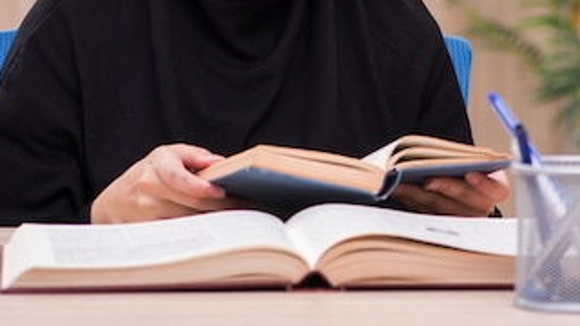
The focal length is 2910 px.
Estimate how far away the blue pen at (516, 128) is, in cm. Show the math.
Edge pixels: (495, 92), (531, 165)
True size across the line of sight ≈ 5.4 cm
Size in pixels = √((531 − 495)² + (165 − 92)²) = 81 px
Depth = focal length × true size ÷ size in pixels = 2910 × 5.4 ÷ 81 = 194.0 cm
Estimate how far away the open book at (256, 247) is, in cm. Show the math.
Edge pixels: (2, 250), (515, 244)
True size across the line of sight ≈ 35.4 cm
Size in pixels = √((515 − 2)² + (250 − 244)²) = 513 px
Depth = focal length × true size ÷ size in pixels = 2910 × 35.4 ÷ 513 = 200.8 cm
